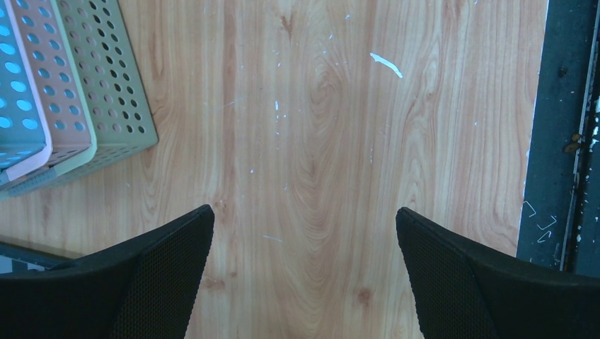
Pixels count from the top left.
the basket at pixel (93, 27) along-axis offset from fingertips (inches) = 8
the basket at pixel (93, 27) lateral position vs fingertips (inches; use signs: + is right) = -8
